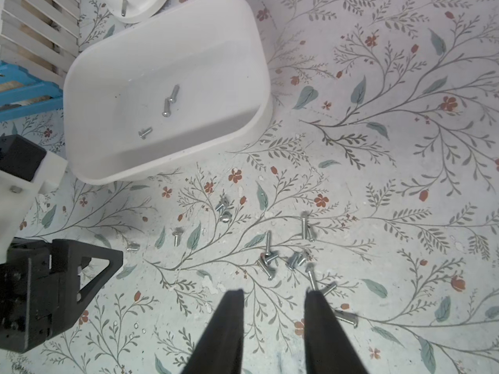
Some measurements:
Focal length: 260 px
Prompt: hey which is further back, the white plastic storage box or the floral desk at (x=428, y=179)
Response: The white plastic storage box

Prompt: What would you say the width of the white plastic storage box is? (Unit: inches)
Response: 6.7 inches

